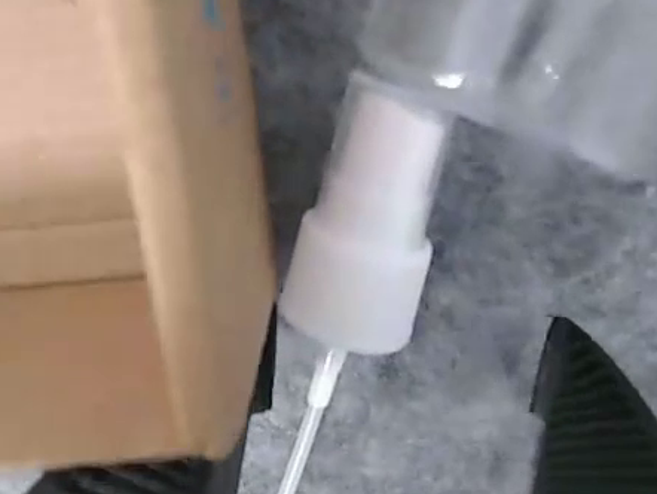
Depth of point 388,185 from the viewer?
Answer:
Approximately 109 mm.
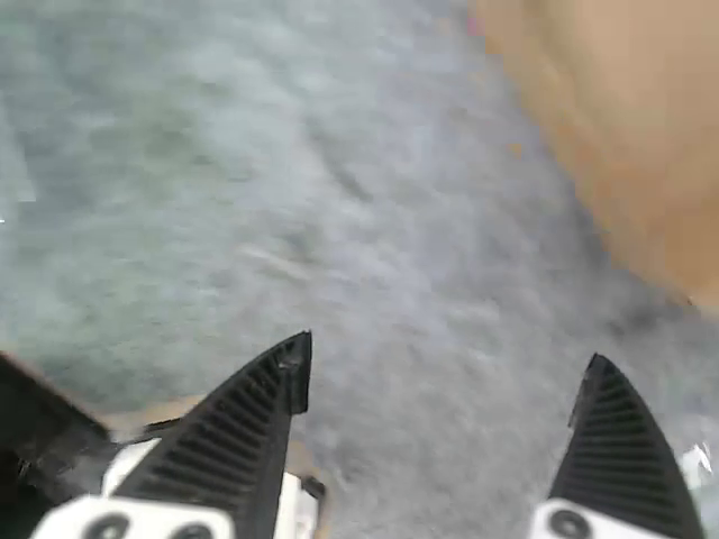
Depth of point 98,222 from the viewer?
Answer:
Approximately 217 mm.
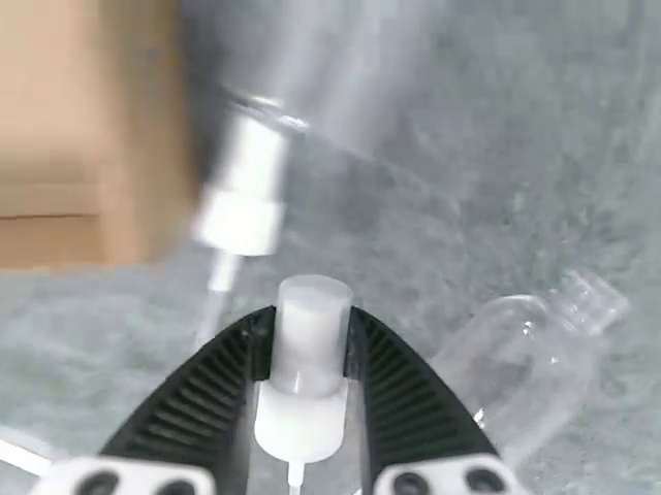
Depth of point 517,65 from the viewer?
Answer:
Approximately 148 mm.
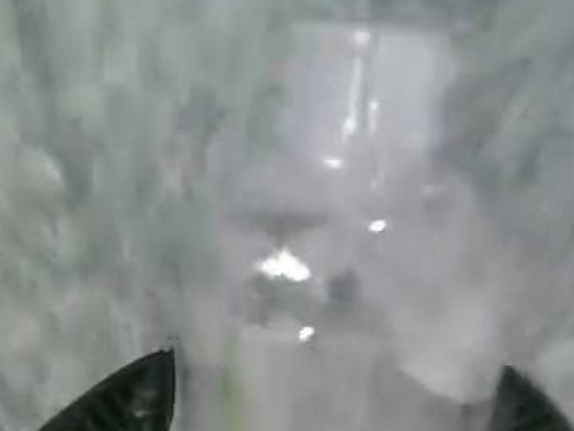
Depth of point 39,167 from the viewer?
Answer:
Approximately 110 mm.
